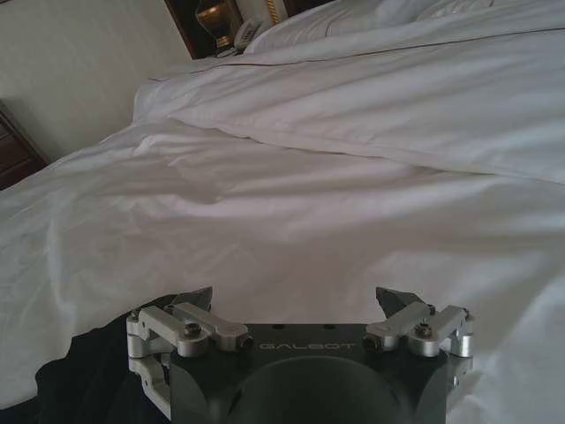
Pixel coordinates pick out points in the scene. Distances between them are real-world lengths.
Please estimate how far the point at (121, 75) lies from the point at (289, 286). 326.3 cm
please estimate depth for the point at (150, 148) 96.1 cm
Depth to the point at (64, 88), please. 282.8 cm
